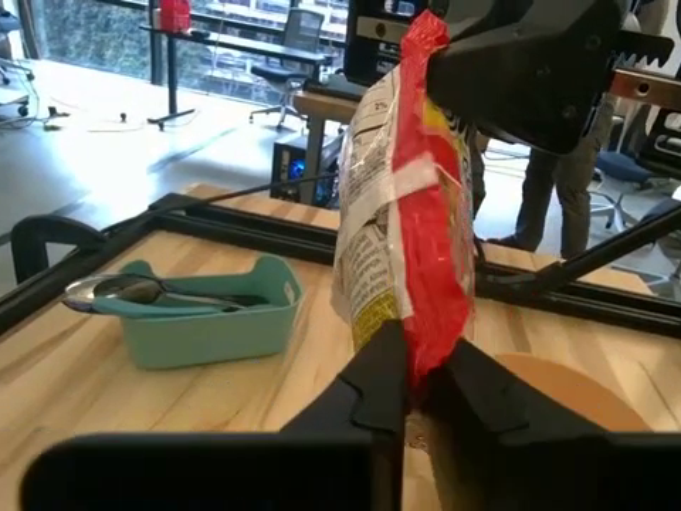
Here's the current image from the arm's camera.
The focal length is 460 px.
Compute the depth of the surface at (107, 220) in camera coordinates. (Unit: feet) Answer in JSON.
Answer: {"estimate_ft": 8.4}
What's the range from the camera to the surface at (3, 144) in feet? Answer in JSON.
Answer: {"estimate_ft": 11.1}
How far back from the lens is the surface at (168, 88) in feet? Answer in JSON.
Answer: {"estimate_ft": 15.6}
